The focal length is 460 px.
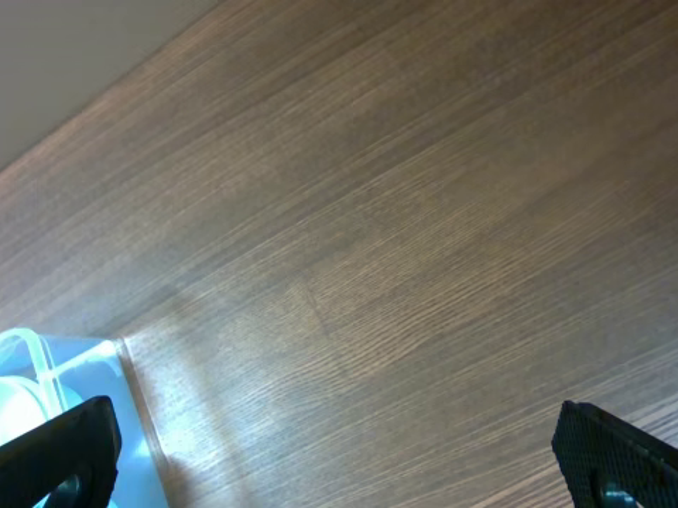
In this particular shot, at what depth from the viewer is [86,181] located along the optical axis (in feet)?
1.54

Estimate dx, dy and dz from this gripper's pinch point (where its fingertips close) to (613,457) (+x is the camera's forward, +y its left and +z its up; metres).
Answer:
(-0.019, -0.045, 0.000)

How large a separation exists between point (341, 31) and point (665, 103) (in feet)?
0.91

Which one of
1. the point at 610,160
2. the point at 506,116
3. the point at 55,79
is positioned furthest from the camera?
the point at 55,79

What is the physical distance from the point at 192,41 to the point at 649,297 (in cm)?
46.9

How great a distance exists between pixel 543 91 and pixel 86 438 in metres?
0.39

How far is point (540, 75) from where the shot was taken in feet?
1.22

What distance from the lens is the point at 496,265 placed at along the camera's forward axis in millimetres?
359

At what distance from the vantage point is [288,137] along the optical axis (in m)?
0.42

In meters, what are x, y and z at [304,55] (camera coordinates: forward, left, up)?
(0.430, 0.032, 0.187)

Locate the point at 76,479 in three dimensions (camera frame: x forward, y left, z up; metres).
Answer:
(0.081, 0.046, -0.040)

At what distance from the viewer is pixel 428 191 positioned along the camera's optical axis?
0.38 m

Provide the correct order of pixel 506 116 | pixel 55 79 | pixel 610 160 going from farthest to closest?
pixel 55 79, pixel 506 116, pixel 610 160

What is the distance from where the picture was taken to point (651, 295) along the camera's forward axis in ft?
1.07

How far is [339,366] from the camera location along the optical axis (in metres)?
0.38

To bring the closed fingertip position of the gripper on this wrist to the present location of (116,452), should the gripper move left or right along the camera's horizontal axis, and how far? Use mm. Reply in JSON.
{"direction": "left", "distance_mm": 48}

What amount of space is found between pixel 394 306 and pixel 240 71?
10.67 inches

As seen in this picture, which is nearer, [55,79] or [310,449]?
[310,449]

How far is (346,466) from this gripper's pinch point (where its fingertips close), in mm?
302

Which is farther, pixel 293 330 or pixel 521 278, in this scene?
pixel 293 330

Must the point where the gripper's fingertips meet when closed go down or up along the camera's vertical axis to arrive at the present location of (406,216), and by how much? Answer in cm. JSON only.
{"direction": "up", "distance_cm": 6.6}

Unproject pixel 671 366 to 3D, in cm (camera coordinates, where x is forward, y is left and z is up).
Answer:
(31.8, -23.7, -8.0)

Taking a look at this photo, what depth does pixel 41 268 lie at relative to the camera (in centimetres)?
47.0

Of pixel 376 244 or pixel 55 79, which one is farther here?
pixel 55 79

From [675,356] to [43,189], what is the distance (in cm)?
59.2

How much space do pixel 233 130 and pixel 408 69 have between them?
0.17 m

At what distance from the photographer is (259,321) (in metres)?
0.40
